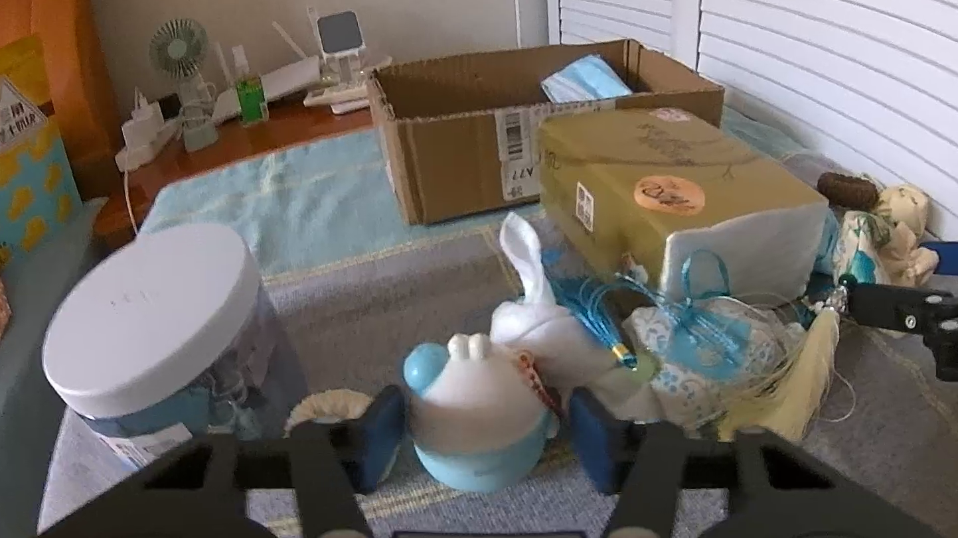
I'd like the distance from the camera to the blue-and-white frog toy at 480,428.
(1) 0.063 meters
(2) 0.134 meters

(2)

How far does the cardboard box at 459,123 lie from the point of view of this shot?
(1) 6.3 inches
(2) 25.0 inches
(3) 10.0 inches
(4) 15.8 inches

(3)

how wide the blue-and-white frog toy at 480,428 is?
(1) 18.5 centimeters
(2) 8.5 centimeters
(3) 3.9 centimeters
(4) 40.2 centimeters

(3)

